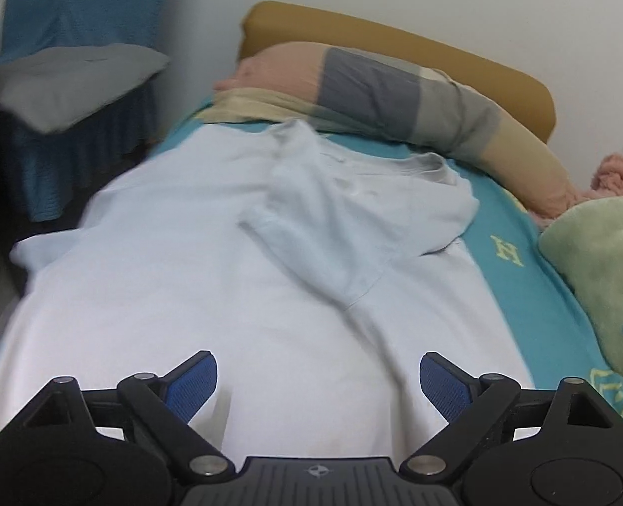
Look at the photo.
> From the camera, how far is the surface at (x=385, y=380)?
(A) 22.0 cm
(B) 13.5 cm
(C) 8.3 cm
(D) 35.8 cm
(A) 22.0 cm
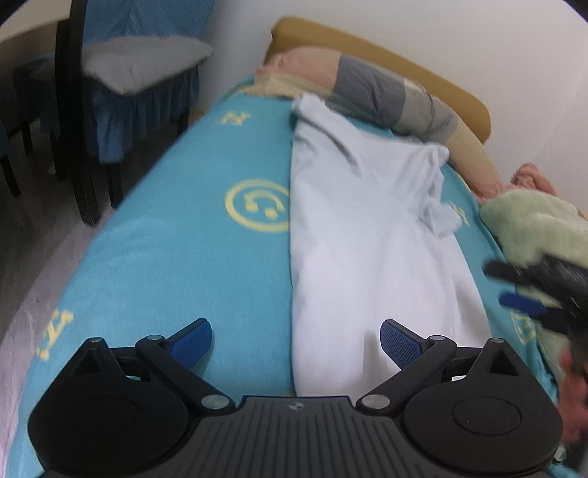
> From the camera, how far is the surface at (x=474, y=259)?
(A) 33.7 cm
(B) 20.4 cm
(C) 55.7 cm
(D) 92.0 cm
(A) 33.7 cm
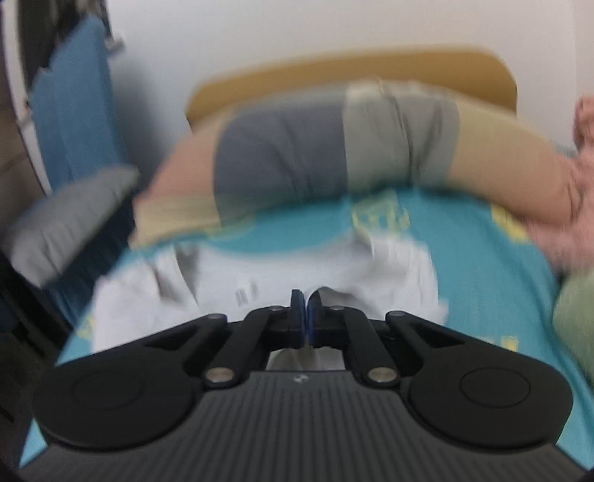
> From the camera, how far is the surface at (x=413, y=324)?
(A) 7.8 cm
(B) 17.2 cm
(A) 7.8 cm
